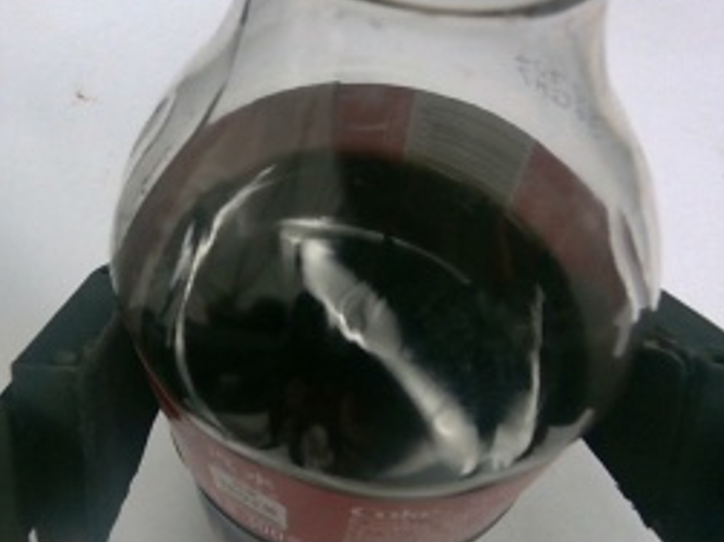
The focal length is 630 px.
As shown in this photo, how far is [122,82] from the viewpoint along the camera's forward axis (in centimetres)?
26.3

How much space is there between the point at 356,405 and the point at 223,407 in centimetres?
1.4

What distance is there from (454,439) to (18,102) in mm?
257

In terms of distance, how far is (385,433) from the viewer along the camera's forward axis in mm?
65

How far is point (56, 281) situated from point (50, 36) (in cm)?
13.8

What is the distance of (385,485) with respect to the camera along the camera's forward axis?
6.6cm

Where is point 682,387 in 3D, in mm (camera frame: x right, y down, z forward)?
(37, 14, 78)

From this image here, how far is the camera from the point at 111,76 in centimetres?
26.3

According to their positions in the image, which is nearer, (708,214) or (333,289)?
(333,289)

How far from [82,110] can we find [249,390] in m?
0.228

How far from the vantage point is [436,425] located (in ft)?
0.214

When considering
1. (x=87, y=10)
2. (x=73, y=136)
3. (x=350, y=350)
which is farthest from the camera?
(x=87, y=10)

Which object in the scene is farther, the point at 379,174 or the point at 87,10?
the point at 87,10

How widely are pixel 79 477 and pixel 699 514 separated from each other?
7.4 centimetres

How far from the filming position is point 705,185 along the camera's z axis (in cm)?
26.3

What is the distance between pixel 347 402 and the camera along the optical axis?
0.064m

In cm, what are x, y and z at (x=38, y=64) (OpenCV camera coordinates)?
(-14.4, -9.2, 26.4)

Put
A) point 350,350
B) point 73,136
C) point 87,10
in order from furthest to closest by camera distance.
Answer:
point 87,10 → point 73,136 → point 350,350

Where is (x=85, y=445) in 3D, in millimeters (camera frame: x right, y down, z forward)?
(-31, 20, 68)

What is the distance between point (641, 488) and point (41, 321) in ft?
0.591

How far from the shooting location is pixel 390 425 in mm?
65

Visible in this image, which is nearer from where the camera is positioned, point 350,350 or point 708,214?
point 350,350

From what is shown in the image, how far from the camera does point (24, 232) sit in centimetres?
21.5
